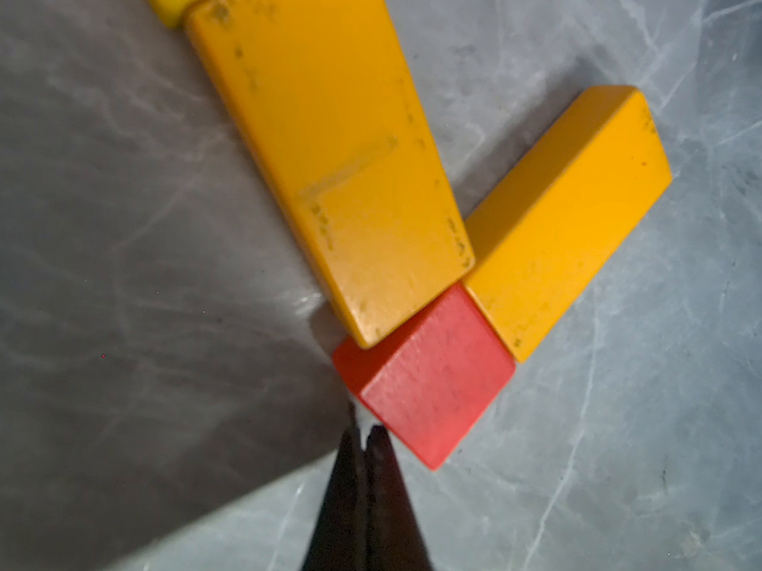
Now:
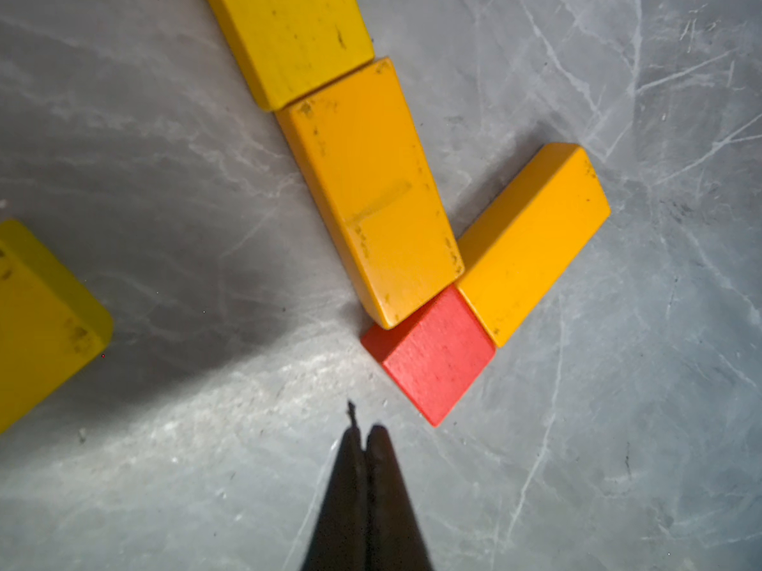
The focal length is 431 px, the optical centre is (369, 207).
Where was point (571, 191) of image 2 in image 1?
[623, 151]
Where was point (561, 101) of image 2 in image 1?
[608, 30]
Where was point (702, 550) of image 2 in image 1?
[738, 561]
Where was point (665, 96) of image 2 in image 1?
[737, 28]
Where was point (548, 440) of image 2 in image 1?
[574, 460]
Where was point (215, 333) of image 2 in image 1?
[115, 357]
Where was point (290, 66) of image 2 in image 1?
out of view
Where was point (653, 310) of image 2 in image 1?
[705, 301]
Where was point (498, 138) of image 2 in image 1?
[522, 79]
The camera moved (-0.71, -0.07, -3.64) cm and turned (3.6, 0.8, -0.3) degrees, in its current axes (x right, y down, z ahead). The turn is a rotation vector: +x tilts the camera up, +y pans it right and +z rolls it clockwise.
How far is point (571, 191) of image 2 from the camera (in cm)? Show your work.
In image 1: (623, 151)
Lens distortion: small
Without the rotation = (623, 151) rotated by (-3.6, -0.8, 0.3) degrees = (614, 180)
Shift in x = 614 - 571 = 43 px
Pixels from centre = 614 - 369 = 245 px
Depth = (focal length * move right - pixels from centre * move ahead) / shift = (431 * (-0.71) - 245 * (-3.64)) / 43 = (-306.01 - (-891.8)) / 43 = 585.79 / 43 = 13.6 cm
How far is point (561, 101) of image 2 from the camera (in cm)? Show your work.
In image 1: (608, 30)
Lens distortion: small, but non-square pixels can throw off triangulation
Depth by eye ≈ 15.2 cm
